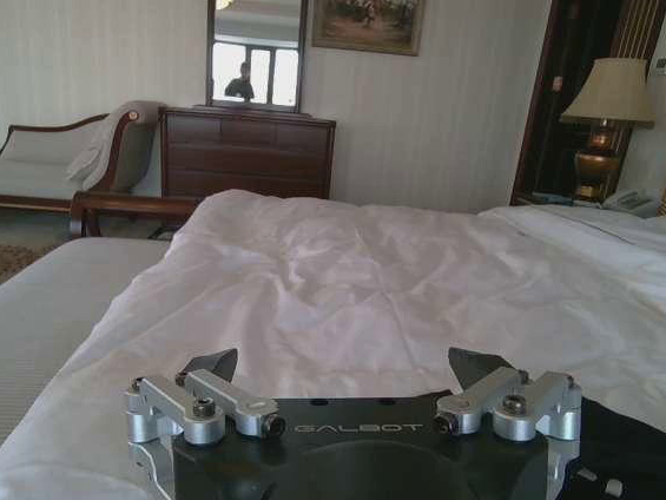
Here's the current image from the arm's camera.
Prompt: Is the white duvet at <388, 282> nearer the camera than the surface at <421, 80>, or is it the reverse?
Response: The white duvet at <388, 282>.

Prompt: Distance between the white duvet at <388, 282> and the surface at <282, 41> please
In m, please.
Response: About 2.86 metres.

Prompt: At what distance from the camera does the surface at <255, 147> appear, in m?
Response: About 3.08 metres.

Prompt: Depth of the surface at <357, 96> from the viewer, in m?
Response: About 3.51 metres.

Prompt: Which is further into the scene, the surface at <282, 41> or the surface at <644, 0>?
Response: The surface at <282, 41>.

